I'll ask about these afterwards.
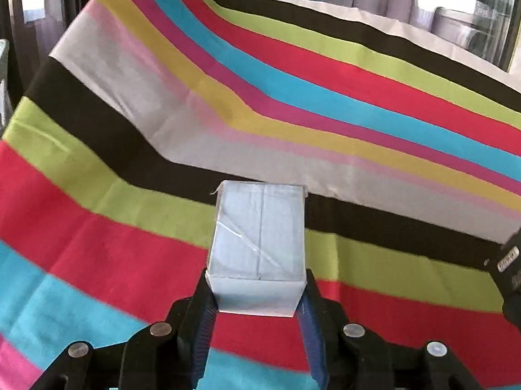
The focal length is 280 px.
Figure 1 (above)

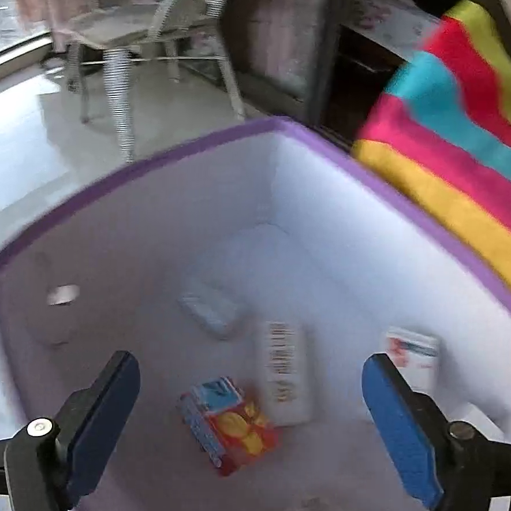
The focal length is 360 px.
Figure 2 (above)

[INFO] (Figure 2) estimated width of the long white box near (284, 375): 4 cm
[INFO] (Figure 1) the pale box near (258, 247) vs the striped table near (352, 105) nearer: the pale box
